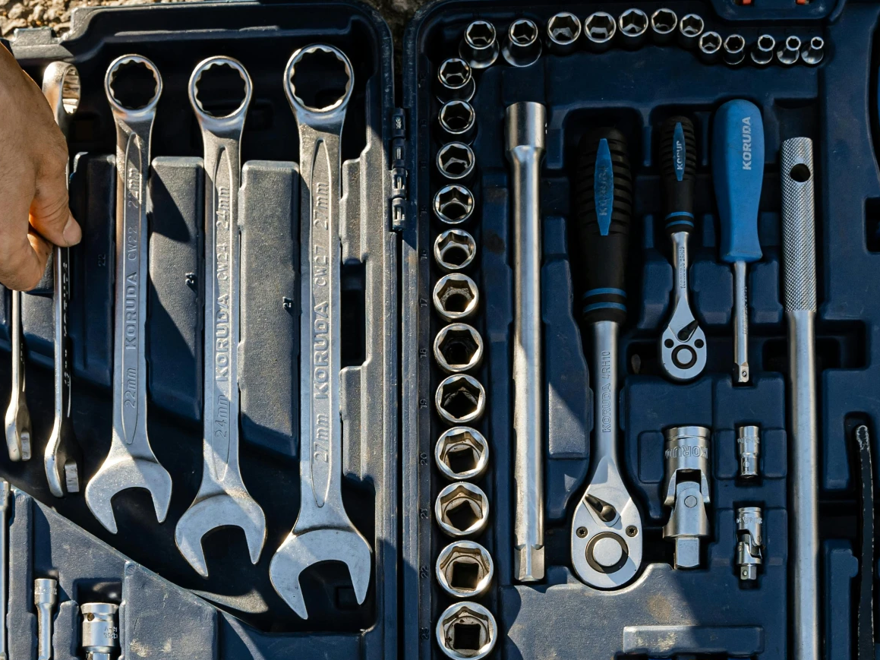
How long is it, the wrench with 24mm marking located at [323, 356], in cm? 28.3 cm, roughly.
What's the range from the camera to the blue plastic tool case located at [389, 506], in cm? I'd estimate 80.5 cm.
